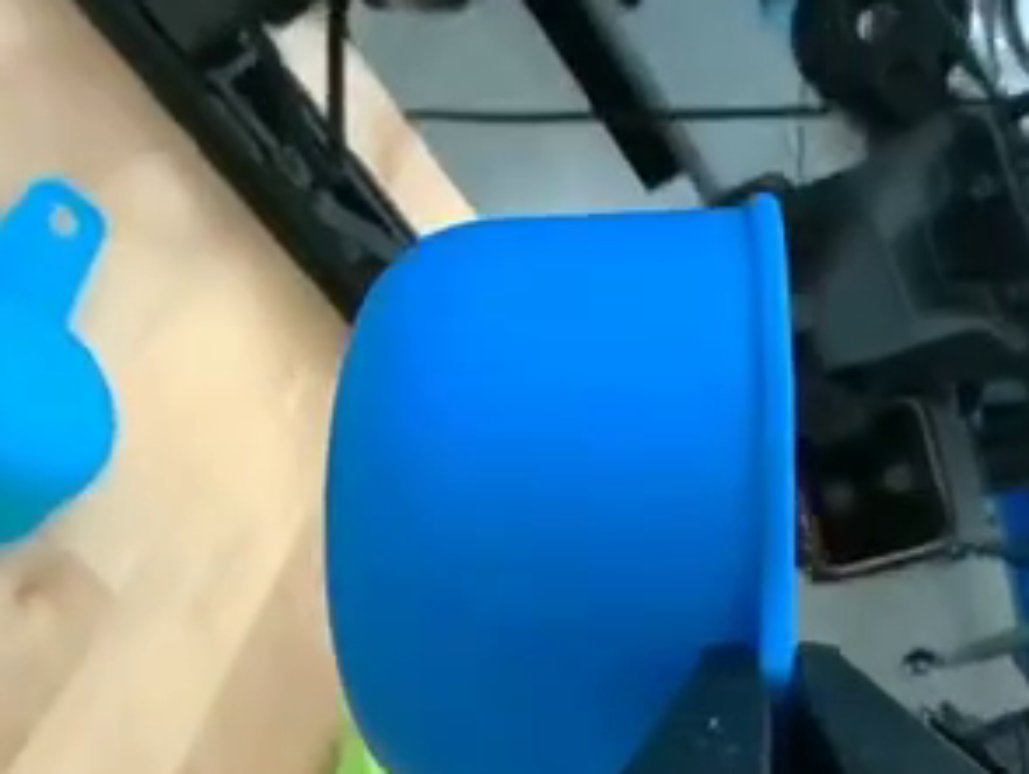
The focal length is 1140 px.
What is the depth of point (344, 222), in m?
0.491
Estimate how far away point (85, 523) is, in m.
0.357
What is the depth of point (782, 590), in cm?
10.4
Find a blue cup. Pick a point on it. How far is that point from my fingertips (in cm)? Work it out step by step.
Where the fingertips would meet: pixel (758, 711), depth ~ 11.0 cm
Blue cup: pixel (561, 502), depth ~ 11.1 cm
Forward = object depth - fingertip depth = 11.1 - 11.0 = 0.1 cm
Right of the fingertips ~ -1.9 cm
Down from the fingertips ~ -2.0 cm
Straight-line distance = sqrt(forward**2 + right**2 + down**2) = sqrt(0.1**2 + (-1.9)**2 + (-2.0)**2) = 2.8 cm
